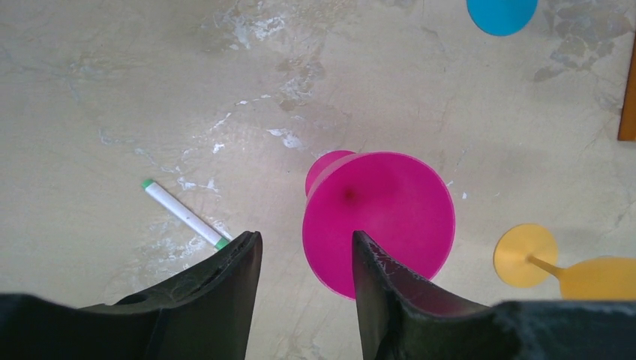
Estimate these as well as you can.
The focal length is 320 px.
> The surface at (499, 237) — depth (centimeters)? Reply in plain English.
35 cm, roughly.
> Estimate depth: the surface at (541, 73). Give it in centimeters. Reply in plain English.
Somewhere near 33 cm.
> The surface at (306, 118) — depth (centimeters)? Reply in plain English.
I'd estimate 32 cm.
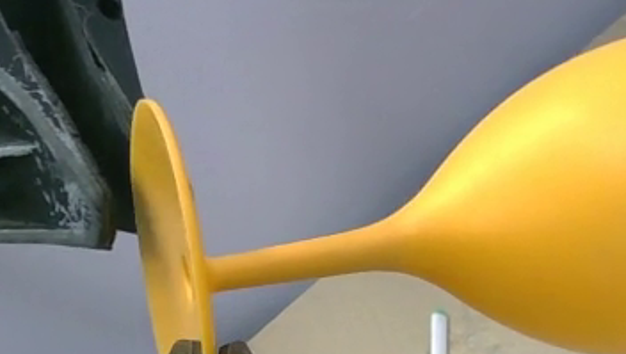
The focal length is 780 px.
> The surface at (521, 107) — depth (centimeters)? Reply in plain English.
18 cm, roughly.
> Estimate depth: the surface at (169, 24). Give it in centimeters. Reply in plain English.
Somewhere near 67 cm.
> The surface at (187, 105) — depth (centimeters)? Reply in plain English.
I'd estimate 70 cm.
